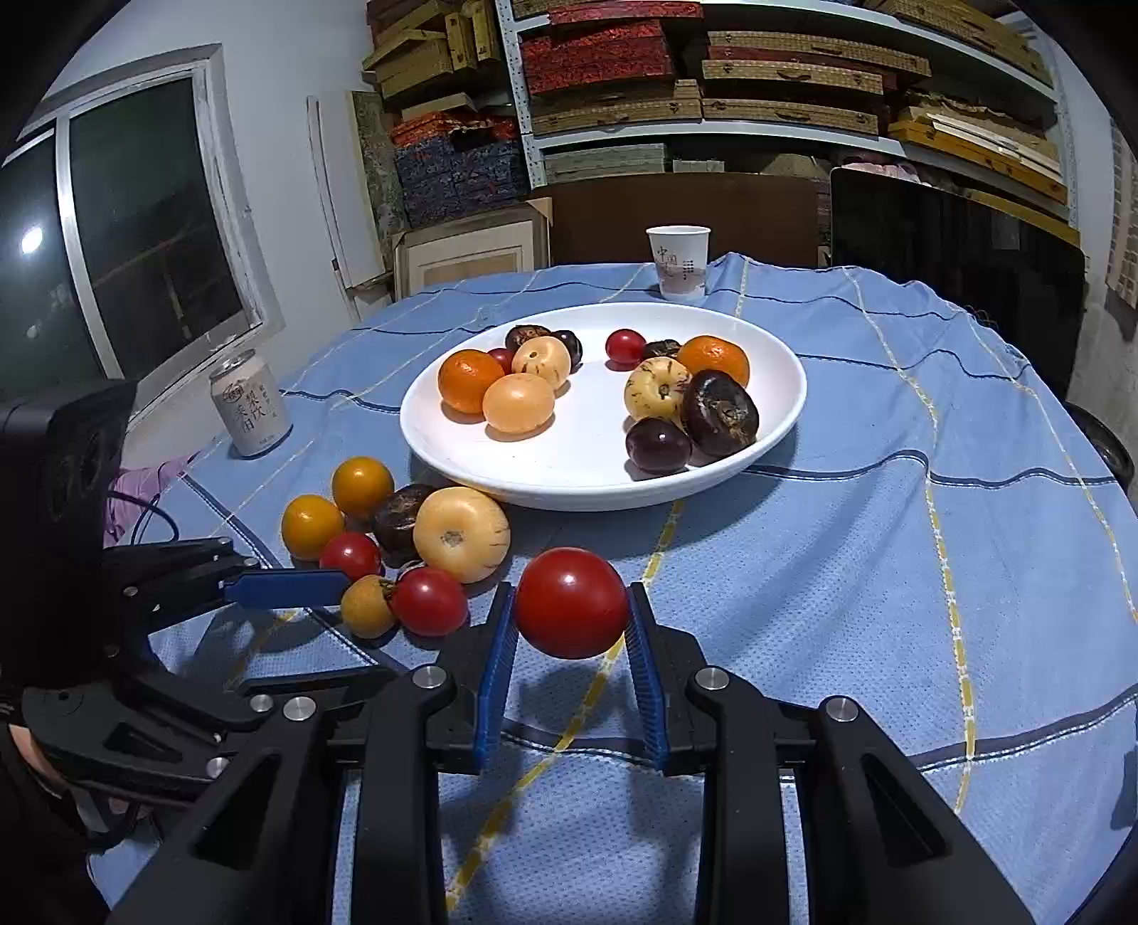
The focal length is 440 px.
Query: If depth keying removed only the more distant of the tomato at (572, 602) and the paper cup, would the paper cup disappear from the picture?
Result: yes
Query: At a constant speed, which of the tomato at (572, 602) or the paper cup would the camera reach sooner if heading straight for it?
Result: the tomato
